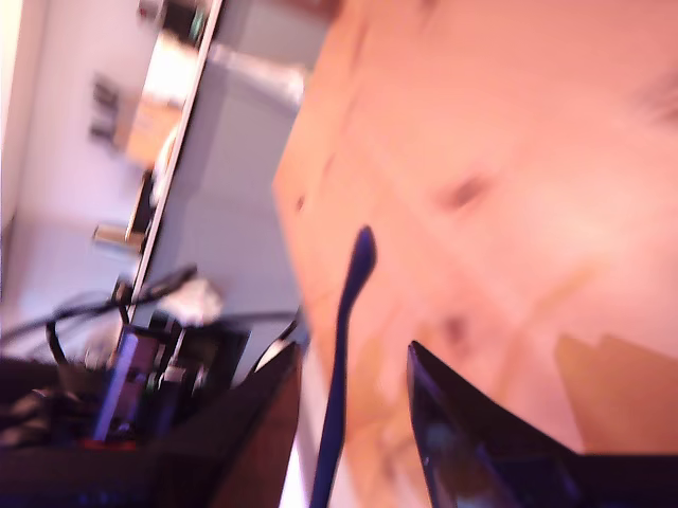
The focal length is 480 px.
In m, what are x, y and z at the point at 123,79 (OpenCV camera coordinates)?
(-0.948, -0.754, 2.052)

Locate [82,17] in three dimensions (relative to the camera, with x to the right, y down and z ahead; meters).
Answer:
(-1.056, -0.958, 1.920)

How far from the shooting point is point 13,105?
1881 millimetres

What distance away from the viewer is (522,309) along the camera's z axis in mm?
224

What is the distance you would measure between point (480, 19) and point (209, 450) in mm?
334

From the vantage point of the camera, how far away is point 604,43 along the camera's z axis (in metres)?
0.22

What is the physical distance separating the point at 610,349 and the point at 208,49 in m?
1.86

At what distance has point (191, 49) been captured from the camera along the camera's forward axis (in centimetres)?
195.8

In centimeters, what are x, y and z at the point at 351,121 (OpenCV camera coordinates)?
(0.5, -14.8, 52.3)

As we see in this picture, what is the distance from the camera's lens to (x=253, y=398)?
9.7 centimetres

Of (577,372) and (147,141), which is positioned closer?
(577,372)

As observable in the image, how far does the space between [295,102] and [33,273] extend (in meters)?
1.55

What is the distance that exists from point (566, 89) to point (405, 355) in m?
0.18

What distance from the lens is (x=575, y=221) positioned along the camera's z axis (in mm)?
210

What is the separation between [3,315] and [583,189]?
2.85m

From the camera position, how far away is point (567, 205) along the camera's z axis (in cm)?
21.7

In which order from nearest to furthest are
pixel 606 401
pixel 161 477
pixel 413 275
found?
pixel 161 477, pixel 606 401, pixel 413 275

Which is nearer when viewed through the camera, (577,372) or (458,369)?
(577,372)

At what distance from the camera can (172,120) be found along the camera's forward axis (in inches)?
82.96

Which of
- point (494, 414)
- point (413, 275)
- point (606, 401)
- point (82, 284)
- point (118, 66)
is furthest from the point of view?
point (82, 284)

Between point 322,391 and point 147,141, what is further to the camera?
point 147,141

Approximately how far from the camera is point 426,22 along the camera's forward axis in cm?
40.8

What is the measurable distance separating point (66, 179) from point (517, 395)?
95.24 inches
